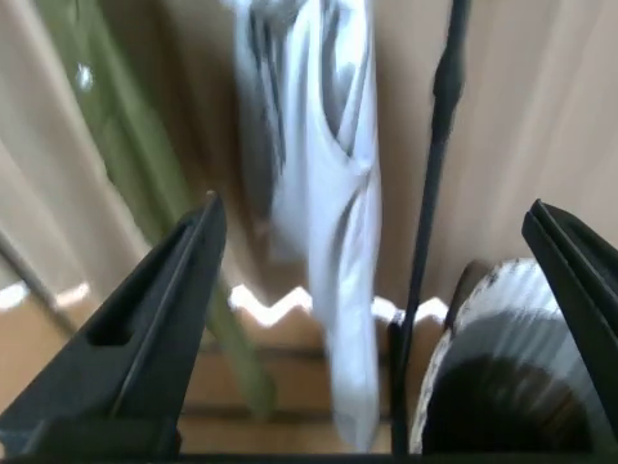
Pixel (58, 276) lies at roughly 44.2 inches from the camera.
Looking through the camera, pixel (59, 291) is about 46.1 inches away.
Pixel (32, 250) lies at a distance from pixel (393, 117) of about 35.0 inches.
In the comparison between pixel (304, 444) and pixel (393, 117), the closer to the camera is pixel (393, 117).
The photo places pixel (525, 196) at a depth of 34.3 inches.
Straight-line distance, pixel (58, 276) to pixel (525, 196): 45.5 inches.
